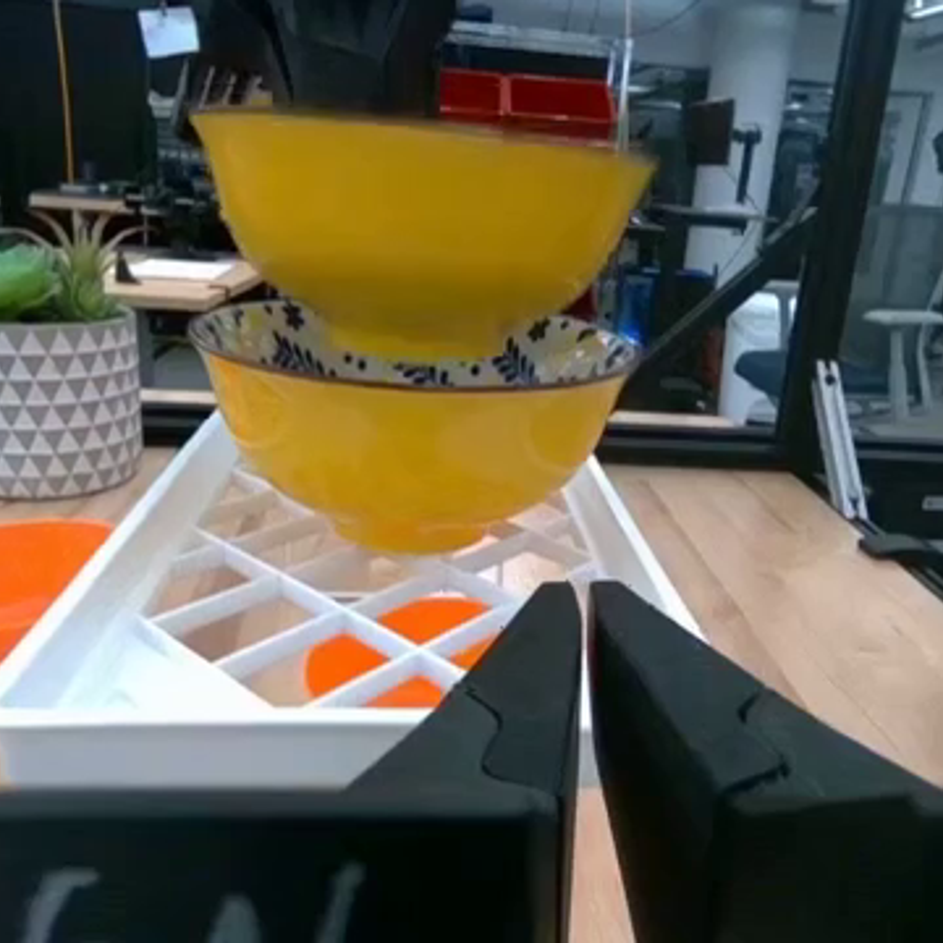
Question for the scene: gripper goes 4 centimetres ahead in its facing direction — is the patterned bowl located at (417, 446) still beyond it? Yep
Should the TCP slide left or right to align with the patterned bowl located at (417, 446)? left
